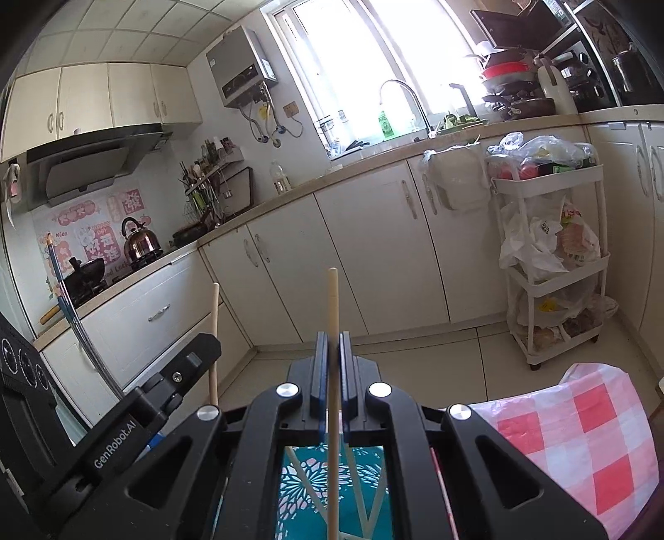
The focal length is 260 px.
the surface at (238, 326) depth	4.6 feet.
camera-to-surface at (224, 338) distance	4.2 feet.
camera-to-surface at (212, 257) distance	4.1 feet.
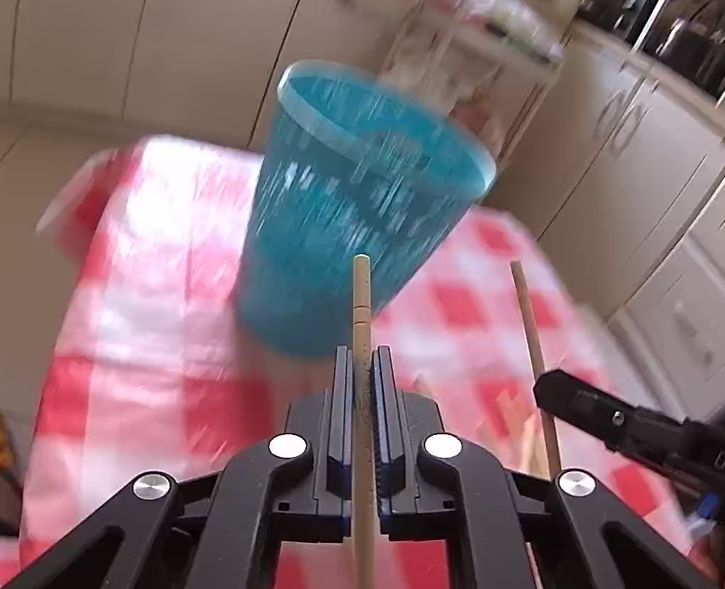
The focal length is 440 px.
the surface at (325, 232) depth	0.7 feet.
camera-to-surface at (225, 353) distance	0.9 feet.
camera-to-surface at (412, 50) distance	2.8 feet.
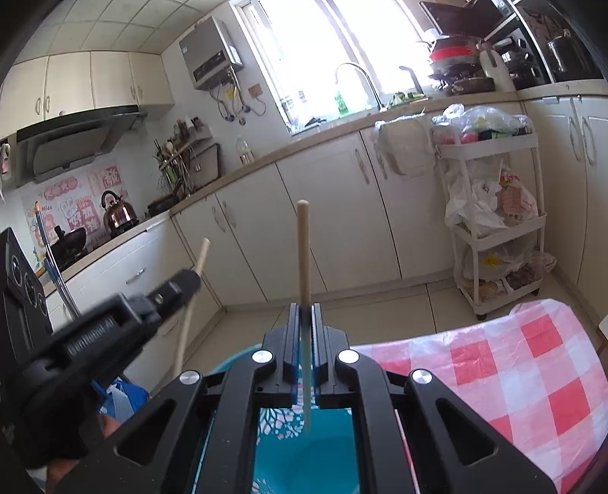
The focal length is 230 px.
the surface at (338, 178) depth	2.9 feet.
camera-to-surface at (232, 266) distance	4.1 feet.
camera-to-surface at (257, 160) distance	3.1 feet.
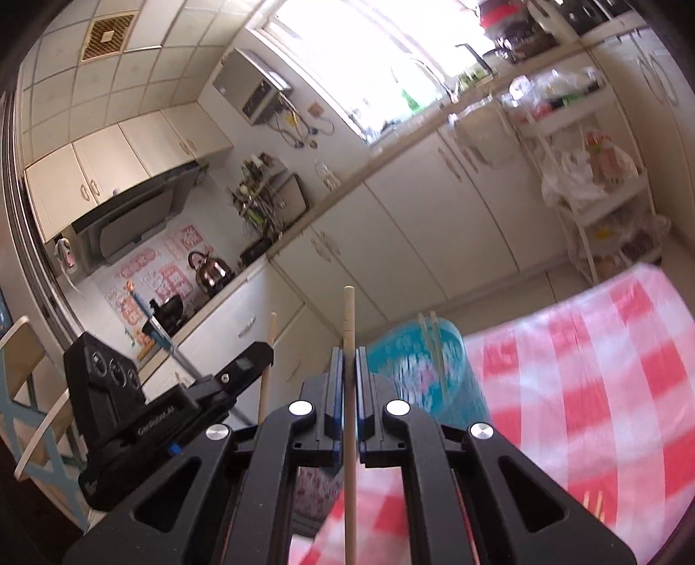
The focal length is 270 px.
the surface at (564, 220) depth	2.2 feet.
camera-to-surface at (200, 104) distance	5.2 feet.
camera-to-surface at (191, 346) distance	3.3 feet.
